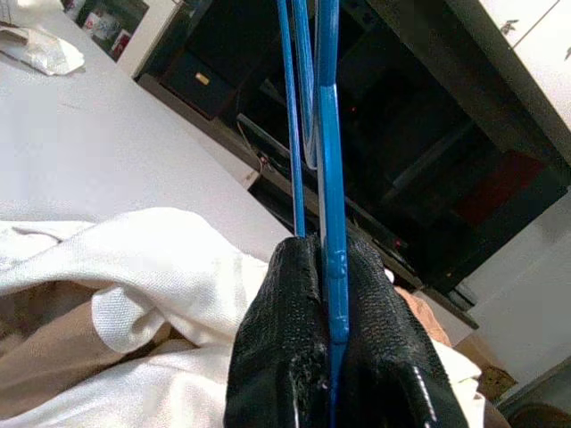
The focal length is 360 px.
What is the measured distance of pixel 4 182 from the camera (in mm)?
291

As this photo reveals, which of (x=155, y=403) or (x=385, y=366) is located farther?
(x=155, y=403)

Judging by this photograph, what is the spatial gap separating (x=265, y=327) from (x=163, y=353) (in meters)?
0.096

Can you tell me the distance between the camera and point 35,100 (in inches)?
17.06

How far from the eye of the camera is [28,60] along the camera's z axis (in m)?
0.485

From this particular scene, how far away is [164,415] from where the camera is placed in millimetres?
120

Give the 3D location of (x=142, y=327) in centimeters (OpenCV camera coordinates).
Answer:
(-5.1, 4.2, 12.8)

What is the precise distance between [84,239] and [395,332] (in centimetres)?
11.7

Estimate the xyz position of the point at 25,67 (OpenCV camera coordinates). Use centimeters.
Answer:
(-35.1, -19.5, 48.6)

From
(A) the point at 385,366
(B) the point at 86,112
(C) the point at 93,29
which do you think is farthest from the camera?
(C) the point at 93,29

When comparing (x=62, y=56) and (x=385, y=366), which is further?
(x=62, y=56)

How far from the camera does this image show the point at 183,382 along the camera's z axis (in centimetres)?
12.9

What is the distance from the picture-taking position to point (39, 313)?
0.132 meters

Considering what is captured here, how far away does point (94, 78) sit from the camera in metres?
0.631

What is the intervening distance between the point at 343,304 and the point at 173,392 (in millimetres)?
92

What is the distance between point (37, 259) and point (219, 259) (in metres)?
0.063

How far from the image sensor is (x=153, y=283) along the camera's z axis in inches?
4.90

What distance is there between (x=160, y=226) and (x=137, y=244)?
0.028 meters

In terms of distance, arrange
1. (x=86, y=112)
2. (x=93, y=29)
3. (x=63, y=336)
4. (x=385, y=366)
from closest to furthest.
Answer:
(x=385, y=366) → (x=63, y=336) → (x=86, y=112) → (x=93, y=29)

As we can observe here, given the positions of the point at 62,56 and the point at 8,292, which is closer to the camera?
the point at 8,292

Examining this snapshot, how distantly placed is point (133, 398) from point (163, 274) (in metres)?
0.043

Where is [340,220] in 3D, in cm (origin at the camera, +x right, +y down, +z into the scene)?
(1.0, 0.2, 6.8)

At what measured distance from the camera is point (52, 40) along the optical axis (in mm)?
527
